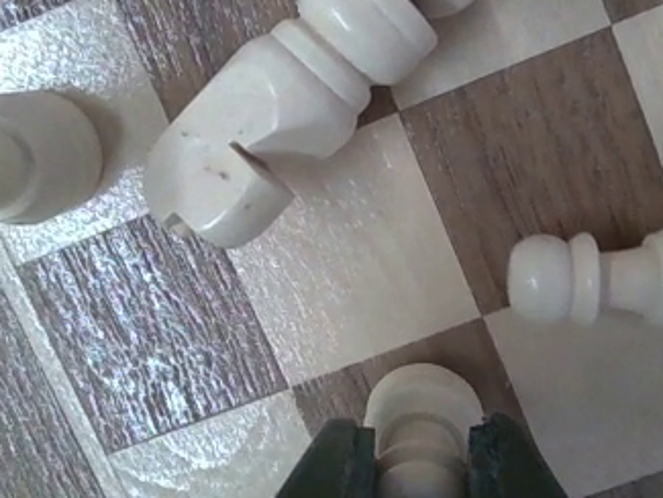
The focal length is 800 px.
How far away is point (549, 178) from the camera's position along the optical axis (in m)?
0.104

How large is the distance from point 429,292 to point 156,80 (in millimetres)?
47

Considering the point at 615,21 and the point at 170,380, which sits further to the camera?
the point at 170,380

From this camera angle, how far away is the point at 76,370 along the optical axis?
122mm

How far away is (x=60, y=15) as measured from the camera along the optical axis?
109 mm

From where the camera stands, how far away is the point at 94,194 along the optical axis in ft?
0.377

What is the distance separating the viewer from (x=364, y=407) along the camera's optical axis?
0.383ft

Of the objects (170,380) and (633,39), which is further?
(170,380)

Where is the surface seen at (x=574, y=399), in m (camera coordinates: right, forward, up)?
(0.034, 0.112, -0.021)

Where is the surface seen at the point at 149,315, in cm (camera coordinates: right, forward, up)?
(-2.6, 11.8, -0.9)

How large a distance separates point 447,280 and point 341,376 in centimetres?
2.1

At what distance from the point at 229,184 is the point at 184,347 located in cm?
3.6

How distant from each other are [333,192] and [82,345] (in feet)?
0.143

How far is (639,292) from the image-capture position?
95 mm

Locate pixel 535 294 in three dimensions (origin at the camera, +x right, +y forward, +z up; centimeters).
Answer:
(2.5, 9.8, -0.6)

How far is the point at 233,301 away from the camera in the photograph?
116mm

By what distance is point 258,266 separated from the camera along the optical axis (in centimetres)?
11.4

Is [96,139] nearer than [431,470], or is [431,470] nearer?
[431,470]

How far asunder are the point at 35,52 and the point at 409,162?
0.053 m

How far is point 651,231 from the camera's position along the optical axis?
104 mm
